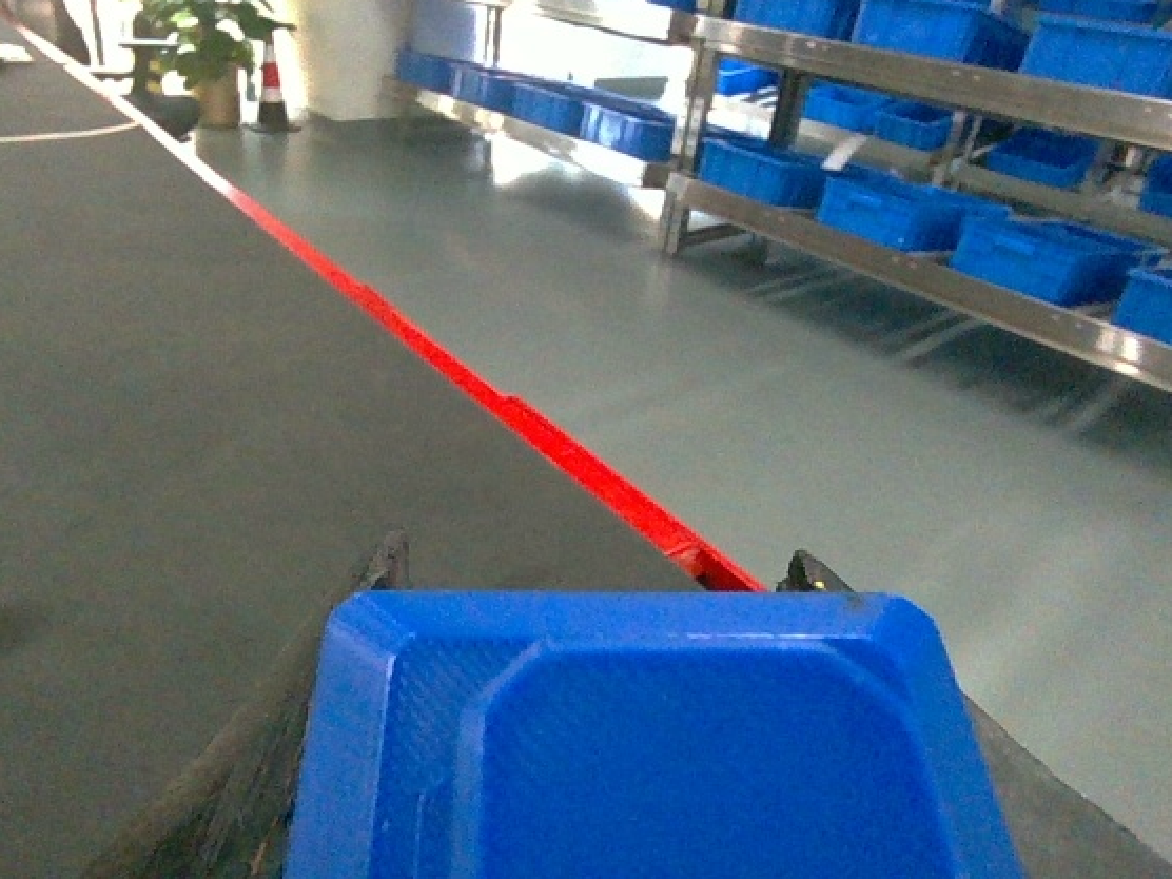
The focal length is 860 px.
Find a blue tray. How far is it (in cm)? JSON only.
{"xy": [842, 751], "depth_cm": 6.0}
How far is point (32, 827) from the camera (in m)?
0.367
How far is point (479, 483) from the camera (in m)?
0.626
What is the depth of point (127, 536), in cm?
53.7
